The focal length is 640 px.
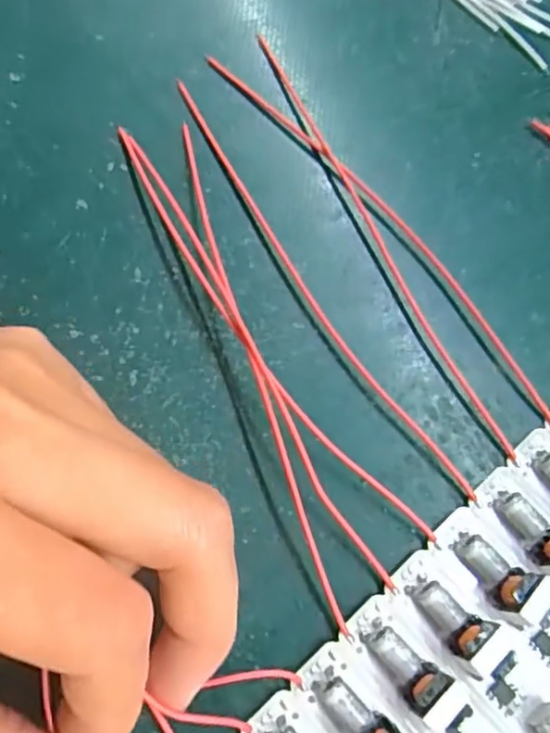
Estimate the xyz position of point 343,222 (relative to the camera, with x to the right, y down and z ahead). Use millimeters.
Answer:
(19, -40, 178)

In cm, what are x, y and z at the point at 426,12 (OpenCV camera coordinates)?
(4.7, -10.9, 19.6)

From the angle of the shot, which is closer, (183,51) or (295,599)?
(295,599)

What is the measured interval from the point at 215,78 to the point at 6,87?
6.0 centimetres

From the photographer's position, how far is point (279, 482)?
0.160 metres

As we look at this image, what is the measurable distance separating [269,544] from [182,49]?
145mm

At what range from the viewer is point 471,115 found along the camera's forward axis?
189 millimetres

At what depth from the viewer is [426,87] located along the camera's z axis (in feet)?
0.628

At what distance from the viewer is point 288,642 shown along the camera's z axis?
0.150 metres

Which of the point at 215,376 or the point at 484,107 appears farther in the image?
the point at 484,107

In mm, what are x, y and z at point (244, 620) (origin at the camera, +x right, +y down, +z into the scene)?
(-7, 59, 150)

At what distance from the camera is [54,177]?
0.585 ft

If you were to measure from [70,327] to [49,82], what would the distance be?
0.256ft

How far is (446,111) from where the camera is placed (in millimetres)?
189

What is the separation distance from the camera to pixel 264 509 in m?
0.158

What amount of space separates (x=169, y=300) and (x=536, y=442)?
0.102m

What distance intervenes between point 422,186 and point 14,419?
129 mm

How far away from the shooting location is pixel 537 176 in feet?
0.610

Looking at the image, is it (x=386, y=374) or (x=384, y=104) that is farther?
(x=384, y=104)

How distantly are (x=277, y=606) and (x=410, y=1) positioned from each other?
18.0cm

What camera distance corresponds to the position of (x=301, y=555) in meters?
0.156
